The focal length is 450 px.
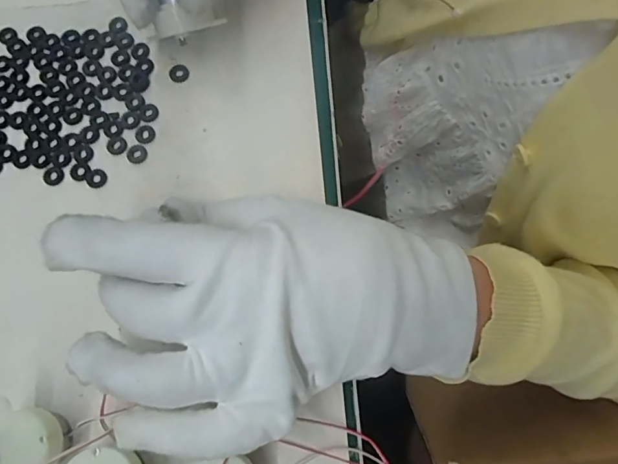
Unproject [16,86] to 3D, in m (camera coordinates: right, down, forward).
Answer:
(-0.166, -0.083, 0.257)

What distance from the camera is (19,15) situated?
0.879 ft

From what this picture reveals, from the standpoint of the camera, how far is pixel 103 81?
0.839 feet

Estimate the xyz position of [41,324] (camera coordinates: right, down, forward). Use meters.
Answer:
(-0.133, 0.046, 0.224)

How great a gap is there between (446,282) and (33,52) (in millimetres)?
261

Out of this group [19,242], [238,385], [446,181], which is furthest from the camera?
[446,181]

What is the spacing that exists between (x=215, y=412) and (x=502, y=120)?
0.677 ft

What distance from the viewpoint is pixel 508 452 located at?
256 millimetres

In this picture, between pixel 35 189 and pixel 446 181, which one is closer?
pixel 35 189

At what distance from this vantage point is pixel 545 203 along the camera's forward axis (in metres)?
0.238

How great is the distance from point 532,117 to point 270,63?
0.473ft

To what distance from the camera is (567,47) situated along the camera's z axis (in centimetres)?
20.2

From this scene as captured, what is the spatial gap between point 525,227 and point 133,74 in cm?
24.2

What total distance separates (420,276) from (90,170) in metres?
0.181

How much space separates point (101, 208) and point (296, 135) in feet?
0.363

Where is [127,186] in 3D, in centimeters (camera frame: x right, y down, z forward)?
(-9.7, -2.4, 24.1)

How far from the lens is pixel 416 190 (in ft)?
1.190

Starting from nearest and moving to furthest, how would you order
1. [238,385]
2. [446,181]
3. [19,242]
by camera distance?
[238,385] → [19,242] → [446,181]

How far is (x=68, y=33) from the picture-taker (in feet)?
0.868

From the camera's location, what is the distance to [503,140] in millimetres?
254

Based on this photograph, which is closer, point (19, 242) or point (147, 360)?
point (147, 360)

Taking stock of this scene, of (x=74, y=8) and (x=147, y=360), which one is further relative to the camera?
(x=74, y=8)

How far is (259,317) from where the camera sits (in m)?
0.165
